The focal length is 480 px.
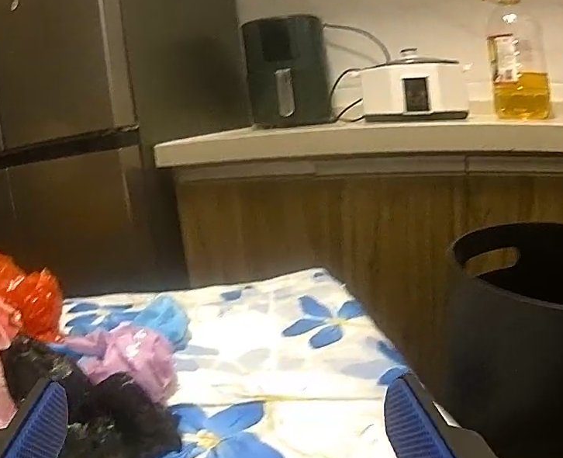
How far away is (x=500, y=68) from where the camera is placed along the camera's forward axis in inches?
41.77

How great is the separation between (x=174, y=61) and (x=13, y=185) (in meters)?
0.493

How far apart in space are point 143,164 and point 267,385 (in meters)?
0.732

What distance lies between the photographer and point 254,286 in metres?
0.596

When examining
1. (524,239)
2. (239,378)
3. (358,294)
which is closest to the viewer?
(239,378)

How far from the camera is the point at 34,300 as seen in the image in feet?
1.219

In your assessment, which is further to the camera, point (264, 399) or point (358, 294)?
point (358, 294)

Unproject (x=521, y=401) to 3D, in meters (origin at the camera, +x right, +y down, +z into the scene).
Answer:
(0.171, 0.115, 0.289)

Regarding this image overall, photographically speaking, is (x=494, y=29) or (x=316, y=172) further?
(x=494, y=29)

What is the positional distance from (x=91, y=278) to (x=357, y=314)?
2.439 feet

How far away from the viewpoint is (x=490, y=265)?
1.497 ft

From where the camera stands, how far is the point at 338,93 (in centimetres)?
134.4

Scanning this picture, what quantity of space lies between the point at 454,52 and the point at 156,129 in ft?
2.876

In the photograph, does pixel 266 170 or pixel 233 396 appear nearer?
pixel 233 396

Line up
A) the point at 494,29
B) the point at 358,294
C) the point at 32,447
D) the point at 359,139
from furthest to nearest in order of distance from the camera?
the point at 494,29
the point at 358,294
the point at 359,139
the point at 32,447

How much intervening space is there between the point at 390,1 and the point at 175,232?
923 millimetres

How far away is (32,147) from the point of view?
0.978 metres

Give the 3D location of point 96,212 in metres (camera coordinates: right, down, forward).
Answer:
(-0.391, -0.039, 0.967)

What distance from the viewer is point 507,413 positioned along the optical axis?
0.300 m

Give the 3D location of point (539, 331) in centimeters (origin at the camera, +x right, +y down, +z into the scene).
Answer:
(16.7, 6.2, 27.0)

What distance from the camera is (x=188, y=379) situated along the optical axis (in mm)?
348

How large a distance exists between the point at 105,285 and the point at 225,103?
0.629m

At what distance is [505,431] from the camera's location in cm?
30.3
